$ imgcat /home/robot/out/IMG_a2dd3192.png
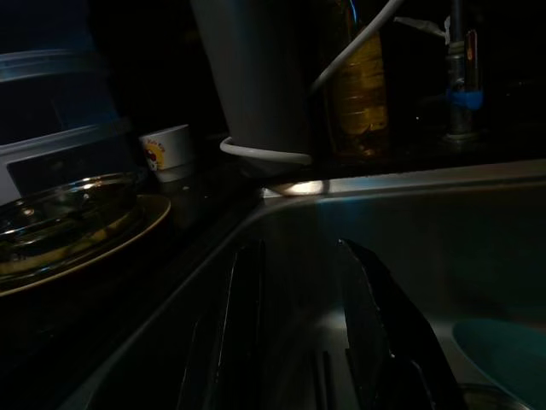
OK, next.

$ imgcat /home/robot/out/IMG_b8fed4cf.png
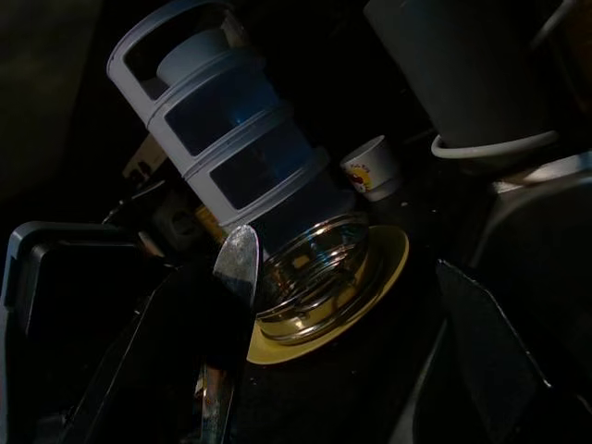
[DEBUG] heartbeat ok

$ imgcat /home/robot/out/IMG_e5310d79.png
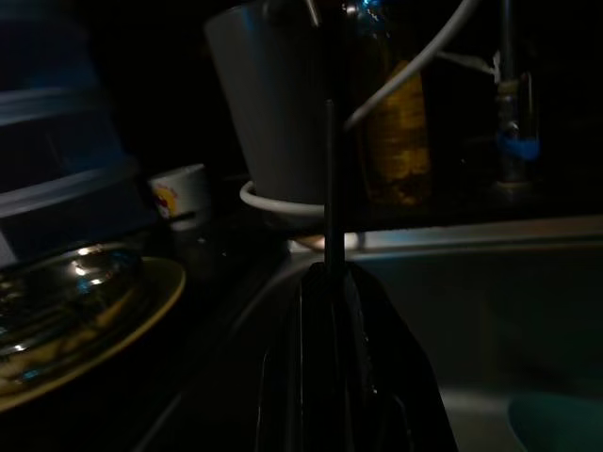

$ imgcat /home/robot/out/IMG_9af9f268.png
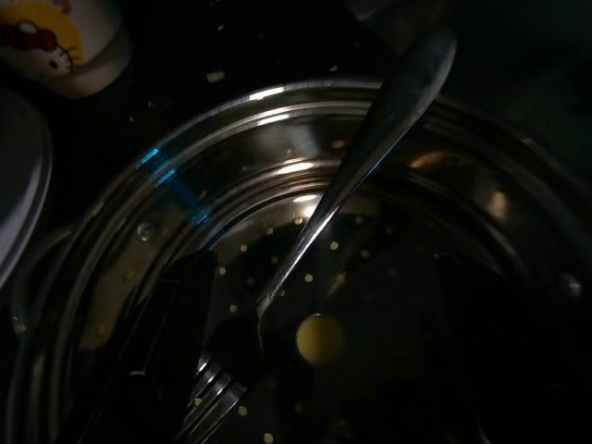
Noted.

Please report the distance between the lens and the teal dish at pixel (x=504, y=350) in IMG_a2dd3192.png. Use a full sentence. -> The teal dish at pixel (x=504, y=350) in IMG_a2dd3192.png is at a depth of 34.2 cm.
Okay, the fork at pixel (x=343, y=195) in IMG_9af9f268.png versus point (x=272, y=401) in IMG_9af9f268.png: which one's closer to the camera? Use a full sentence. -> Of the fork at pixel (x=343, y=195) in IMG_9af9f268.png and point (x=272, y=401) in IMG_9af9f268.png, the shallower in depth is the fork at pixel (x=343, y=195) in IMG_9af9f268.png.
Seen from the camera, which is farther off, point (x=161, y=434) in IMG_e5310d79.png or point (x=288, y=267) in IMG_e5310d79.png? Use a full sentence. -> Between point (x=161, y=434) in IMG_e5310d79.png and point (x=288, y=267) in IMG_e5310d79.png, the object deeper in the scene is point (x=288, y=267) in IMG_e5310d79.png.
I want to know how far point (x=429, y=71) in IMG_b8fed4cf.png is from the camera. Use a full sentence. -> The depth of point (x=429, y=71) in IMG_b8fed4cf.png is 40.2 cm.
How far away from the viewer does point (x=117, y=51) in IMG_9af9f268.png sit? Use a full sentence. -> The estimated depth of point (x=117, y=51) in IMG_9af9f268.png from the camera is 27.9 cm.
